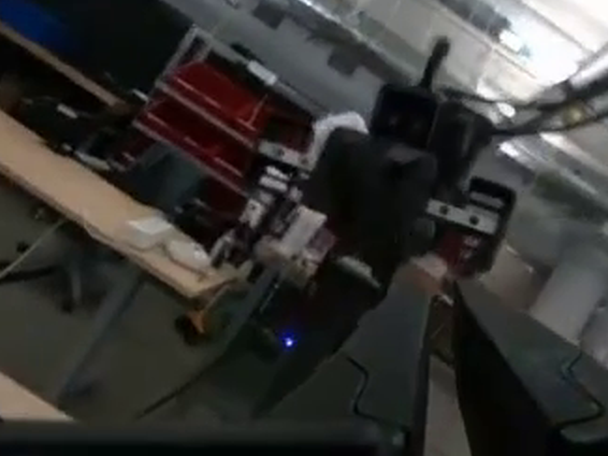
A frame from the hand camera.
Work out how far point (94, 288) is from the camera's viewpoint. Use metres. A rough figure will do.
3.6 metres
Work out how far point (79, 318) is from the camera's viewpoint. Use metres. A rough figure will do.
3.4 metres
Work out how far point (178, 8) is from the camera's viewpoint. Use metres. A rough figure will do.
4.8 metres
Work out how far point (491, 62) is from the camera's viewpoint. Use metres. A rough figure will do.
4.4 metres
